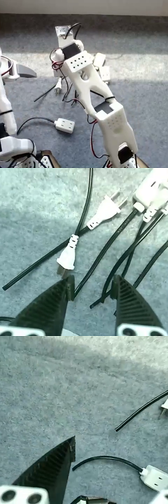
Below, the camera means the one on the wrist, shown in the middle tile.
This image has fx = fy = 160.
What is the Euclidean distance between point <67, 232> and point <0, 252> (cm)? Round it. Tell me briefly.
distance from point <67, 232> to point <0, 252> is roughly 9 cm
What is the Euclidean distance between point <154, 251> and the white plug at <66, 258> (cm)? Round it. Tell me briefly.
distance from point <154, 251> to the white plug at <66, 258> is roughly 10 cm
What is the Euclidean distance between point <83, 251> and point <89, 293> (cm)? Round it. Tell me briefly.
distance from point <83, 251> to point <89, 293> is roughly 6 cm
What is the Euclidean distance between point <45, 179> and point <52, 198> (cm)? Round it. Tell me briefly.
distance from point <45, 179> to point <52, 198> is roughly 2 cm
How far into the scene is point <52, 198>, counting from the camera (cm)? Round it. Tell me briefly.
From where the picture was taken, point <52, 198> is about 18 cm away.
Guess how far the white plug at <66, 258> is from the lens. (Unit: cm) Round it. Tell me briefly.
The distance from the camera to the white plug at <66, 258> is 18 cm.
